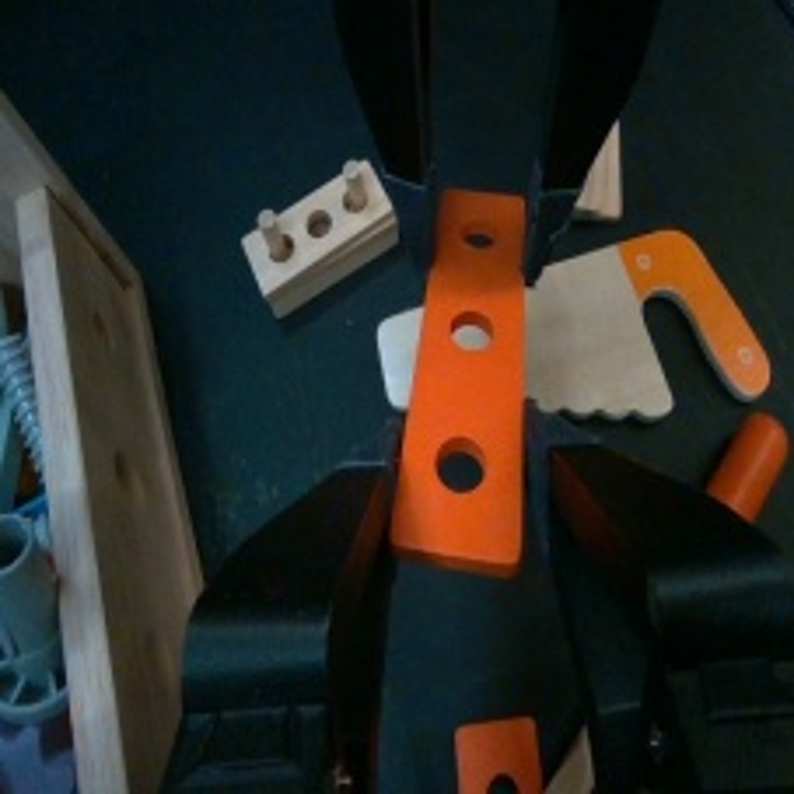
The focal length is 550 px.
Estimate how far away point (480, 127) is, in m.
0.33
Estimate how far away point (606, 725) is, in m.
0.10
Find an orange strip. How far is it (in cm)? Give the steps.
Position in the image: (491, 753)
Opposite edges: (456, 755), (536, 755)
Apparent size = 536 - 456 = 80 px
Physical size ≈ 3.0 cm
Depth = focal length × physical size / apparent size = 550 × 3.0 / 80 = 20.6 cm
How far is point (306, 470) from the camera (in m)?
0.25
